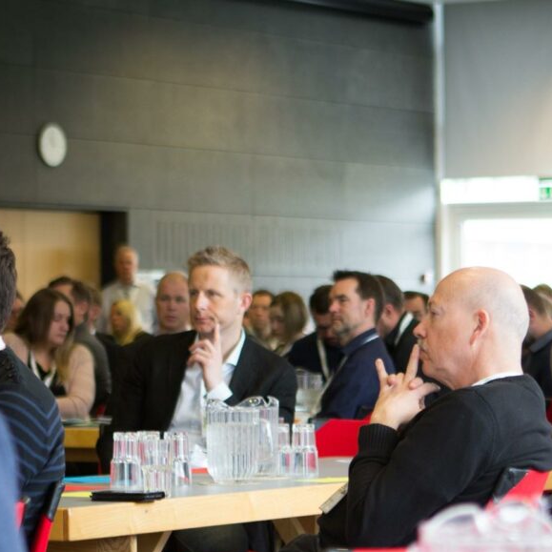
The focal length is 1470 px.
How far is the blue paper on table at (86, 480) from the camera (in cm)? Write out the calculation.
Opposite edges: (64, 480), (109, 480)
True size: about 14.3 cm
Apparent size = 109 - 64 = 45 px
Distance from the camera = focal length * true size / apparent size = 1470 * 14.3 / 45 = 467.1 cm
